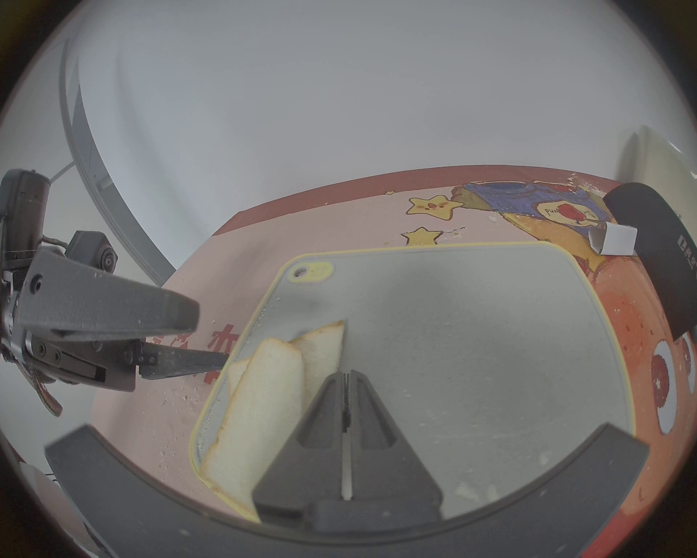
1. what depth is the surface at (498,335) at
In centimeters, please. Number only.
8
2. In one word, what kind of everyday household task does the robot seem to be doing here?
Cooking
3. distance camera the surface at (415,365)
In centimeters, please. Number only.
8
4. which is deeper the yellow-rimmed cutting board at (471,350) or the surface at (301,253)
surface at (301,253)
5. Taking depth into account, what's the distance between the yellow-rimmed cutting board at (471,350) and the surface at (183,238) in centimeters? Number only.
94
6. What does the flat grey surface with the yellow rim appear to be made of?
Plastic
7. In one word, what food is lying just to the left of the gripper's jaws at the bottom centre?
Bread
